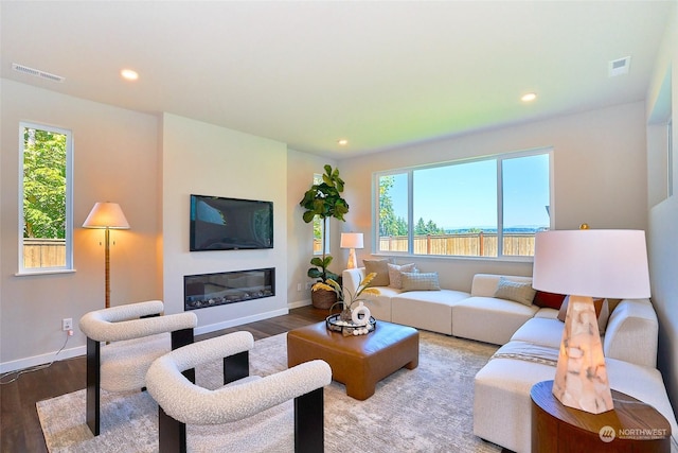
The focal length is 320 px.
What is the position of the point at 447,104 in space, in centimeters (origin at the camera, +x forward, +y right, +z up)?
(357, 123, 138)

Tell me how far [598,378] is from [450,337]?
2.65 m

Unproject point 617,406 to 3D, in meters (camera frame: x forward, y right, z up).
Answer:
(1.39, 1.23, -0.80)

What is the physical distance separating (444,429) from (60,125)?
4.49m

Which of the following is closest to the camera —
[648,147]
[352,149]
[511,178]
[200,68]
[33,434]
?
[33,434]

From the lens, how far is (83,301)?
135 inches

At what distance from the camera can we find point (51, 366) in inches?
122

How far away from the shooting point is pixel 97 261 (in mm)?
3525

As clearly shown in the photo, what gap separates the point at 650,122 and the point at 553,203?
3.93 ft

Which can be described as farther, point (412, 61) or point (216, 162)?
point (216, 162)

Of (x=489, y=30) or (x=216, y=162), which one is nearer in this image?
(x=489, y=30)

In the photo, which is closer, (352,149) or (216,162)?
(216,162)

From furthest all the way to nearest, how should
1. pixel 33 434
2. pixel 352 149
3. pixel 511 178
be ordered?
1. pixel 352 149
2. pixel 511 178
3. pixel 33 434

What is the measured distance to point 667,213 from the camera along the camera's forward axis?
2230 millimetres

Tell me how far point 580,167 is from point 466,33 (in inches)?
104

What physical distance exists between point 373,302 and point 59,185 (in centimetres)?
399

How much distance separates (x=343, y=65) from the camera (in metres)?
2.72

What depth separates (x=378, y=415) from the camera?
2.24 metres

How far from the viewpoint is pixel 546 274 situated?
143 centimetres

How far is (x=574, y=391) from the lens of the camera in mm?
1394

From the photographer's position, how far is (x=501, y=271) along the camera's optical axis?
172 inches

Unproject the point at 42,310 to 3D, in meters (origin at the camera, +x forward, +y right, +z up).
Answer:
(3.17, -2.98, -0.84)

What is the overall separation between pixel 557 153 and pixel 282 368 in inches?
162
